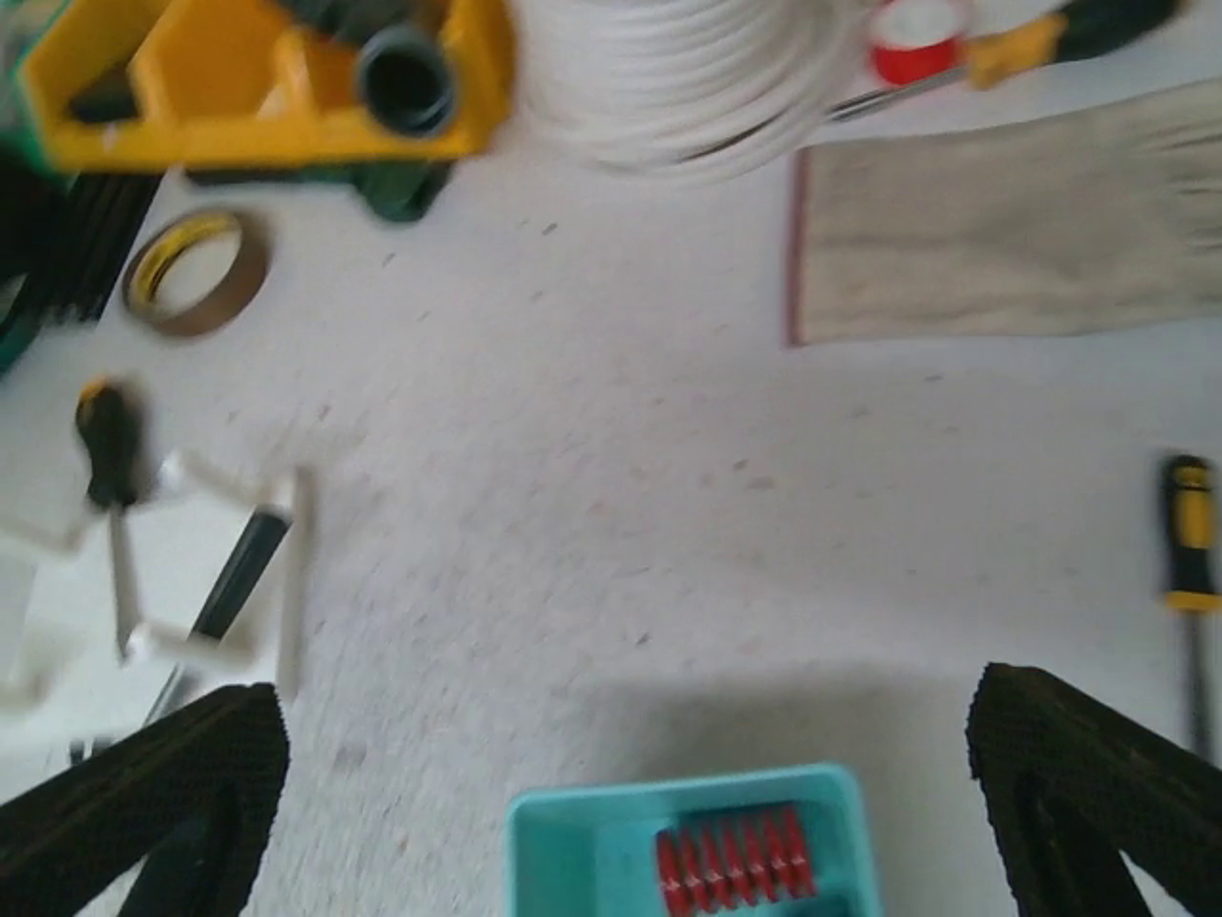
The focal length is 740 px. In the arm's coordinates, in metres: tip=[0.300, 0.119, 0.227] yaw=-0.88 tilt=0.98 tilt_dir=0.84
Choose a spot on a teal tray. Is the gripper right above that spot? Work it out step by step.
Teal tray: at (579, 860)
Going straight down, the gripper lands at: (728, 794)
Offset right in the image ~ -0.062 m
Offset up in the image ~ -0.018 m
Image right, in the arm's axes = (cos(yaw), sin(yaw)) = (cos(-0.88), sin(-0.88)) = (0.637, -0.771)
Image up, in the arm's axes = (-sin(yaw), cos(yaw)) = (0.771, 0.637)
Move = offset right * image right + offset up * image up = -0.062 * (0.637, -0.771) + (-0.018) * (0.771, 0.637) = (-0.053, 0.036) m
New position = tip + move = (0.300, 0.119) + (-0.053, 0.036) = (0.247, 0.155) m
Length of the move = sqrt((-0.053)**2 + 0.036**2) = 0.064 m
Lined up (within 0.02 m)? 0.064 >= 0.02, so no
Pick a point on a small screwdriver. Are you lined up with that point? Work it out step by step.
Small screwdriver: at (999, 56)
Going straight down, the gripper lands at: (728, 794)
Offset right in the image ~ 0.165 m
Offset up in the image ~ 0.352 m
Image right, in the arm's axes = (cos(yaw), sin(yaw)) = (cos(-0.88), sin(-0.88)) = (0.637, -0.771)
Image up, in the arm's axes = (-sin(yaw), cos(yaw)) = (0.771, 0.637)
Move = offset right * image right + offset up * image up = 0.165 * (0.637, -0.771) + 0.352 * (0.771, 0.637) = (0.376, 0.097) m
New position = tip + move = (0.300, 0.119) + (0.376, 0.097) = (0.676, 0.216) m
Length of the move = sqrt(0.376**2 + 0.097**2) = 0.388 m
Lined up (within 0.02 m)? 0.388 >= 0.02, so no
